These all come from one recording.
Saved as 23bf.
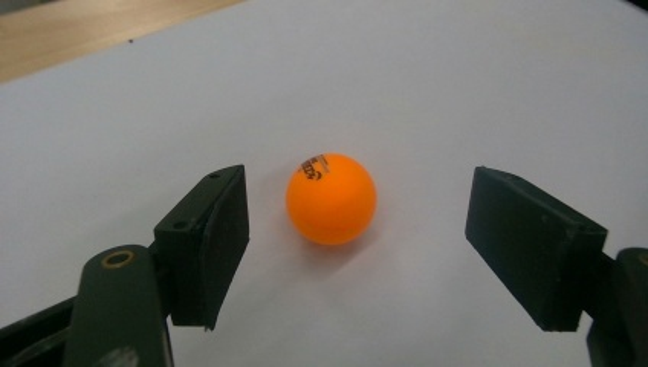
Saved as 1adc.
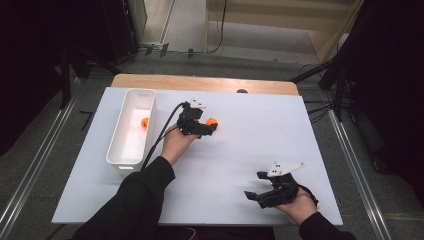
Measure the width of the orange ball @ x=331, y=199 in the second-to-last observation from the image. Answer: Side to side, the width of the orange ball @ x=331, y=199 in the second-to-last observation is about 3.8 cm.
